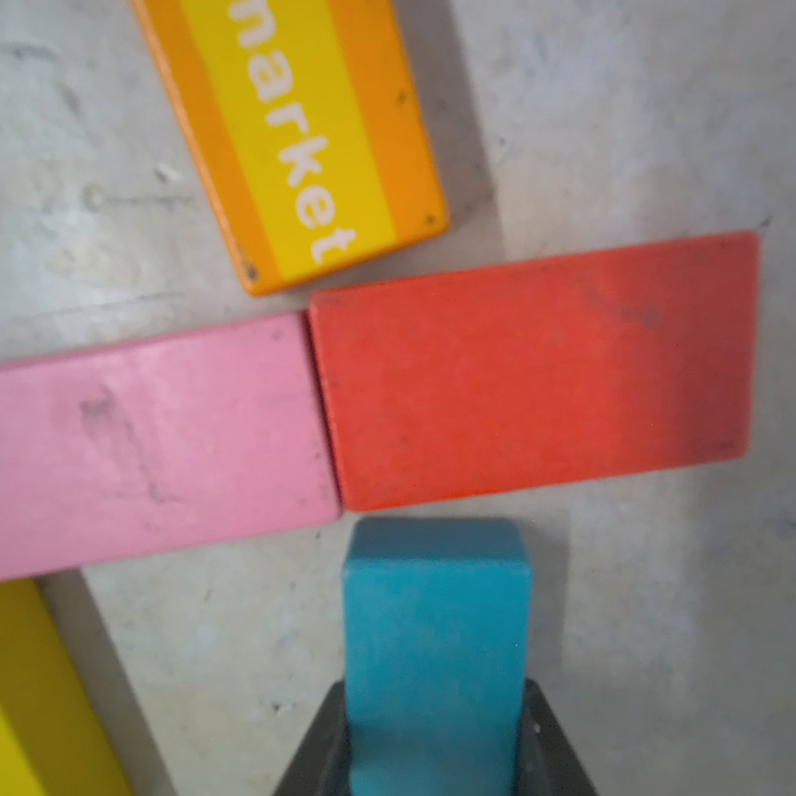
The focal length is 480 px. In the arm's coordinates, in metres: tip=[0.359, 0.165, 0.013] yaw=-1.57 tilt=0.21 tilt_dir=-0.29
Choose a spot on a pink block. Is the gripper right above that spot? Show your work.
Pink block: at (150, 446)
Going straight down, the gripper lands at: (441, 683)
Offset right in the picture ~ -0.041 m
Offset up in the picture ~ 0.052 m
Picture right, in the arm's axes = (cos(yaw), sin(yaw)) = (cos(-1.57), sin(-1.57)) = (0.001, -1.000)
Picture up, in the arm's axes = (-sin(yaw), cos(yaw)) = (1.000, 0.001)
Move = offset right * picture right + offset up * picture up = -0.041 * (0.001, -1.000) + 0.052 * (1.000, 0.001) = (0.052, 0.041) m
Target = tip + move = (0.359, 0.165) + (0.052, 0.041) = (0.411, 0.206) m
Length of the move = sqrt(0.052**2 + 0.041**2) = 0.066 m
Lined up (within 0.02 m)? 0.066 >= 0.02, so no
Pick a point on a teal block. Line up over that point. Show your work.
Teal block: at (434, 576)
Going straight down, the gripper lands at: (441, 683)
Offset right in the picture ~ -0.002 m
Offset up in the picture ~ 0.031 m
Picture right, in the arm's axes = (cos(yaw), sin(yaw)) = (cos(-1.57), sin(-1.57)) = (0.001, -1.000)
Picture up, in the arm's axes = (-sin(yaw), cos(yaw)) = (1.000, 0.001)
Move = offset right * picture right + offset up * picture up = -0.002 * (0.001, -1.000) + 0.031 * (1.000, 0.001) = (0.031, 0.002) m
Target = tip + move = (0.359, 0.165) + (0.031, 0.002) = (0.390, 0.167) m
Length of the move = sqrt(0.031**2 + 0.002**2) = 0.031 m
Already lined up (within 0.02 m)? 0.031 >= 0.02, so no
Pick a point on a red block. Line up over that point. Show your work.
Red block: at (566, 368)
Going straight down, the gripper lands at: (441, 683)
Offset right in the picture ~ 0.016 m
Offset up in the picture ~ 0.062 m
Picture right, in the arm's axes = (cos(yaw), sin(yaw)) = (cos(-1.57), sin(-1.57)) = (0.001, -1.000)
Picture up, in the arm's axes = (-sin(yaw), cos(yaw)) = (1.000, 0.001)
Move = offset right * picture right + offset up * picture up = 0.016 * (0.001, -1.000) + 0.062 * (1.000, 0.001) = (0.062, -0.016) m
Target = tip + move = (0.359, 0.165) + (0.062, -0.016) = (0.421, 0.149) m
Length of the move = sqrt(0.062**2 + (-0.016)**2) = 0.064 m
Already lined up (within 0.02 m)? 0.064 >= 0.02, so no
